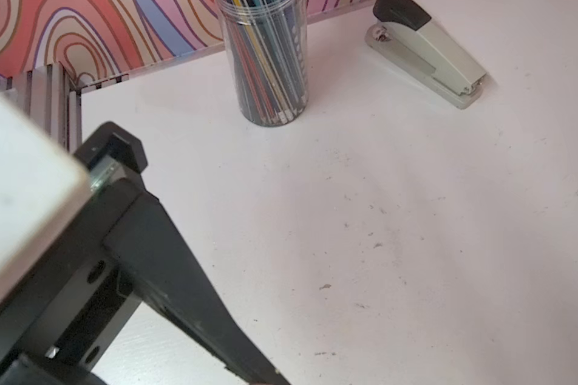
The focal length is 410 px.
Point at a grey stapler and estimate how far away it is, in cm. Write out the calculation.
Pixel: (406, 35)
Edge pixels: (373, 10), (480, 88)
Span in pixels = sqrt((480 - 373)**2 + (88 - 10)**2) = 132 px
Real span ~ 14.5 cm
Distance from the camera = focal length * real span / span in pixels = 410 * 14.5 / 132 = 45.0 cm
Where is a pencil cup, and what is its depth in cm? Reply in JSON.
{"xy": [265, 33], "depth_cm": 37.7}
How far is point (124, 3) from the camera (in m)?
0.541
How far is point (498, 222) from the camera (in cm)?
38.5
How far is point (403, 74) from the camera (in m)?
0.484
